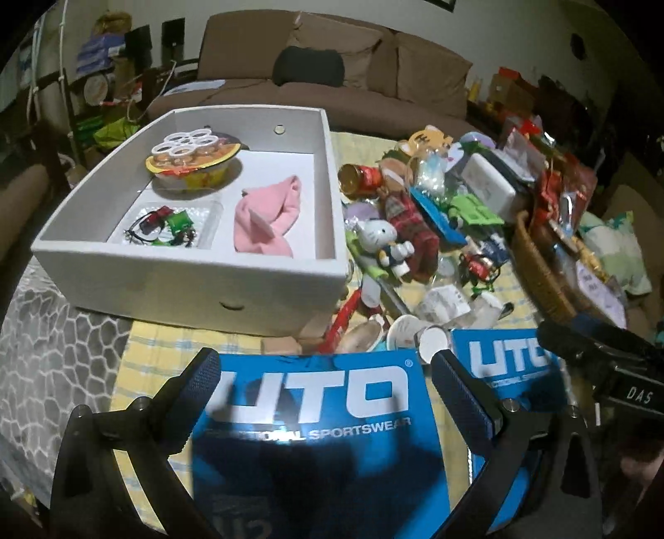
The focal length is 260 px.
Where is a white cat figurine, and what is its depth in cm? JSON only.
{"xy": [383, 245], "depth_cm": 27.5}
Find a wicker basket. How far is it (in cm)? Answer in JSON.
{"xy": [539, 265], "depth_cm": 28.5}
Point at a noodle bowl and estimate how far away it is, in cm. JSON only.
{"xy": [194, 165], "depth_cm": 31.1}
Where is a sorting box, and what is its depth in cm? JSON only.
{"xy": [199, 285], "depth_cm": 17.0}
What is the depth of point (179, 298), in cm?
18.3
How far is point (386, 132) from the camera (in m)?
1.013
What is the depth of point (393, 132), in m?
1.011
